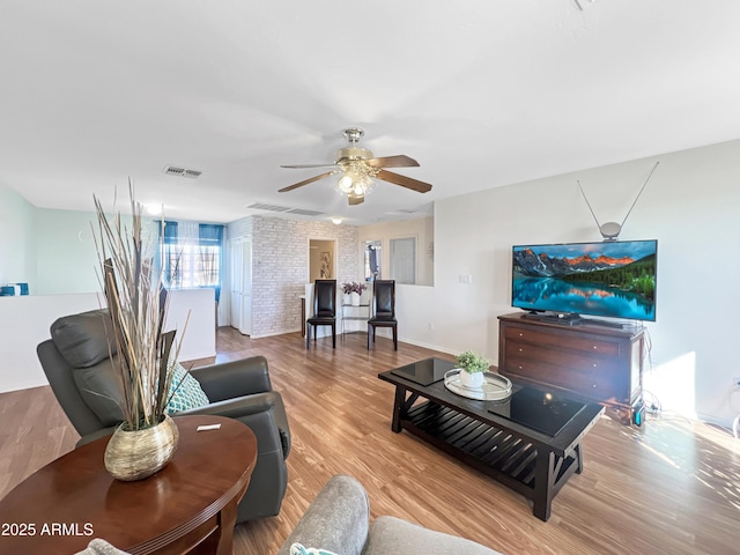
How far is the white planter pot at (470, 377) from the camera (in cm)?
218.0
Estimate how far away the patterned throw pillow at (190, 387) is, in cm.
159.8
